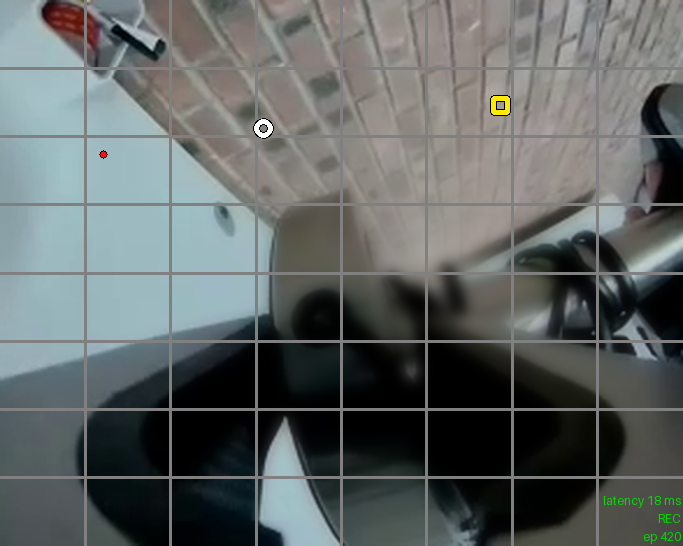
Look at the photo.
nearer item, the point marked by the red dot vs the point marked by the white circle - The point marked by the red dot
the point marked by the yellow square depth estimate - 60.3 cm
